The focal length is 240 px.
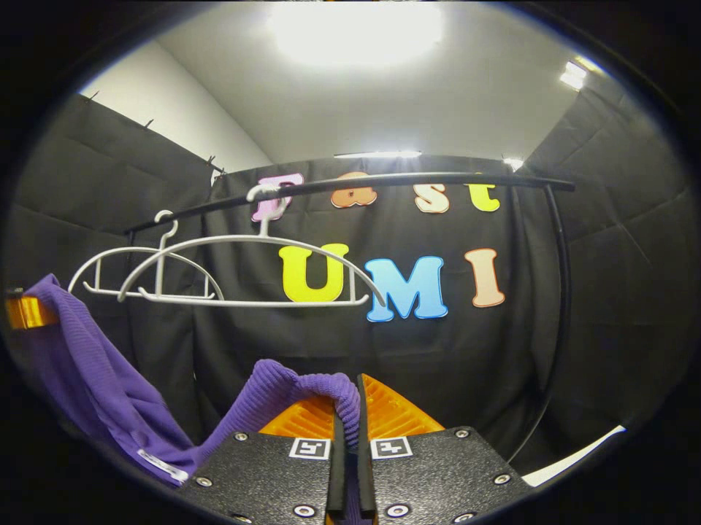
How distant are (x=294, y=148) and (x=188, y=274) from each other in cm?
236.5

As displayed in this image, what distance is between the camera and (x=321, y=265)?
1.047 m

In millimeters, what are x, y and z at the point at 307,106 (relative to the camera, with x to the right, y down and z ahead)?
(-436, -1827, 1890)

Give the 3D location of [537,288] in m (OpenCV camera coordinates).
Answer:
(0.844, 0.127, 0.811)

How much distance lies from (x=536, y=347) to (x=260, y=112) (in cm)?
307.7

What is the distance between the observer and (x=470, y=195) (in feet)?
3.524

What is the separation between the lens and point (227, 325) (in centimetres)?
95.8

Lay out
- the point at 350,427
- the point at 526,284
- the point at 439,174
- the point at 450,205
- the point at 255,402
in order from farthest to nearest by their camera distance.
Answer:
the point at 450,205 > the point at 526,284 > the point at 439,174 > the point at 255,402 > the point at 350,427

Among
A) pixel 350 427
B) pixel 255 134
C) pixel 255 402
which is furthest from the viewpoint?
pixel 255 134

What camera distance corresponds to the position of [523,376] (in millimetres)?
770

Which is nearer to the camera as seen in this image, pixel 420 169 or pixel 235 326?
pixel 235 326

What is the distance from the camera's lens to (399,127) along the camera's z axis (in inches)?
88.61

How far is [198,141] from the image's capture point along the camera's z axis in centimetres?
144.6

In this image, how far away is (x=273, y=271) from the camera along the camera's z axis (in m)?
1.059

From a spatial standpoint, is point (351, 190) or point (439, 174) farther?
point (351, 190)

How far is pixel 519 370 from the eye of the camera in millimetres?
795

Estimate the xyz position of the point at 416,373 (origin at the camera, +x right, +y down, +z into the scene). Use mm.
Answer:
(291, 553, 897)

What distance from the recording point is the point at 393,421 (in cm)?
7.1

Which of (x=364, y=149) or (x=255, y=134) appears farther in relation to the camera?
(x=364, y=149)

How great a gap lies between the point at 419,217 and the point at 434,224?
0.083 m

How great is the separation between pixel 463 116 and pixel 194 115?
2694 mm

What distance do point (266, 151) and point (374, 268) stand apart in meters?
2.593

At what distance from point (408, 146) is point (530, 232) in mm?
2236
